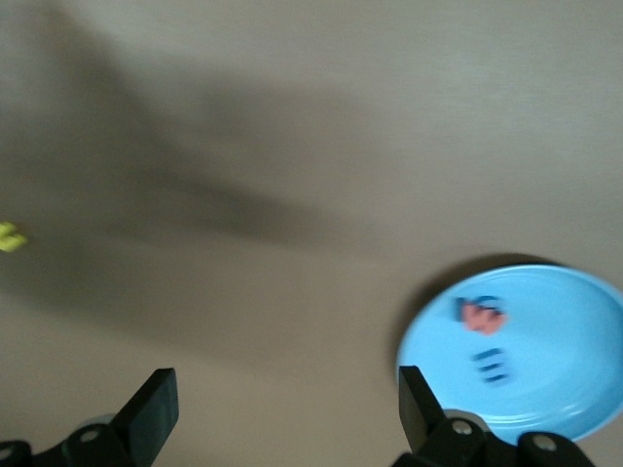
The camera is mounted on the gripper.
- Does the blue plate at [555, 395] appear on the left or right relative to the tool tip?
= right
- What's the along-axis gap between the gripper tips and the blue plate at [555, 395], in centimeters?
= 16.7
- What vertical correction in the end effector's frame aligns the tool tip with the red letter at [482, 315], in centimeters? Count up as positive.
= -2.5
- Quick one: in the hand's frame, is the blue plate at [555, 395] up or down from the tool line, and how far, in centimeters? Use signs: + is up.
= -10.9
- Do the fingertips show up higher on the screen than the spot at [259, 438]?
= yes
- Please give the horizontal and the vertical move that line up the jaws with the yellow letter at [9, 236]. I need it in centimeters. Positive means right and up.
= (-27.8, 3.5)
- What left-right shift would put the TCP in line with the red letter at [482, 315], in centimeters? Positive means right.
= 15.3
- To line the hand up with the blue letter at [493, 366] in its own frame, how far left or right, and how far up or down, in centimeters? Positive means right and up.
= (17.5, -7.9)
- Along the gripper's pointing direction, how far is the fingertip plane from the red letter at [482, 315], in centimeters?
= 14.5
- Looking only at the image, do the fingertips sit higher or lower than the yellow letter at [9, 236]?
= lower
